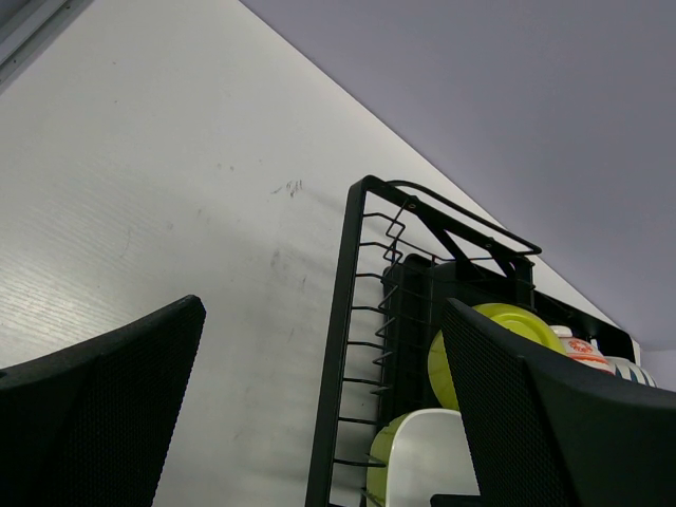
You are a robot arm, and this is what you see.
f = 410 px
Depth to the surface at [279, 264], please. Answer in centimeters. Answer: 42.4
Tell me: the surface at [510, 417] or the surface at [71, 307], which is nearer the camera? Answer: surface at [510, 417]
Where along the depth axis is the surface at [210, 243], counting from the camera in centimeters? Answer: 38.8
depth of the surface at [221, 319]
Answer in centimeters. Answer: 37.7
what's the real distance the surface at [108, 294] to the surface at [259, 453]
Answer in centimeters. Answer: 19.0
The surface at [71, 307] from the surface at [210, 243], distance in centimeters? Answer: 12.4
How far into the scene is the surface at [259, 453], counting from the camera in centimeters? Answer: 36.8
